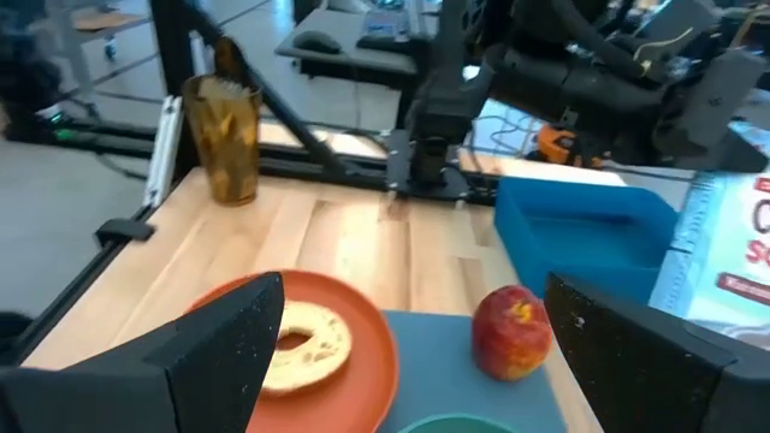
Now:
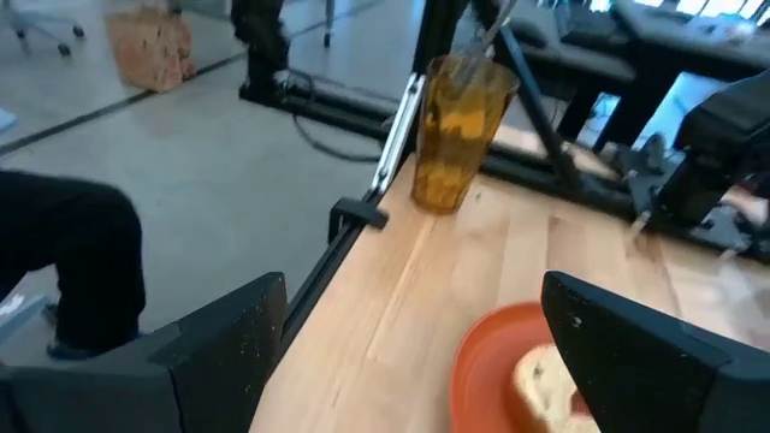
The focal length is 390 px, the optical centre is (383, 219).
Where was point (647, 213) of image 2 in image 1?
[395, 183]
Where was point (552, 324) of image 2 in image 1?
on the gripper
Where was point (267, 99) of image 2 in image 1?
[39, 137]
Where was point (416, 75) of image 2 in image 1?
[173, 97]
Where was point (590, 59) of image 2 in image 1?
[380, 59]
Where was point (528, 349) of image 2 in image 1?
hidden
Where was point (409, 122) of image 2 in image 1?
[173, 140]
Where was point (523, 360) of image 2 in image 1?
hidden
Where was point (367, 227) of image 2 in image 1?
[132, 242]
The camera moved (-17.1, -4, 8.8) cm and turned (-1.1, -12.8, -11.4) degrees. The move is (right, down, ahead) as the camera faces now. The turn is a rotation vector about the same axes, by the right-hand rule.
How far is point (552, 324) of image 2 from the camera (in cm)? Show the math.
Match in image 1: it moves with the camera, so can't triangulate
Depth ≈ 10.1 cm
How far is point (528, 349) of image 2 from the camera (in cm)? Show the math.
Match in image 1: hidden, so can't triangulate
Depth ≈ 30.5 cm
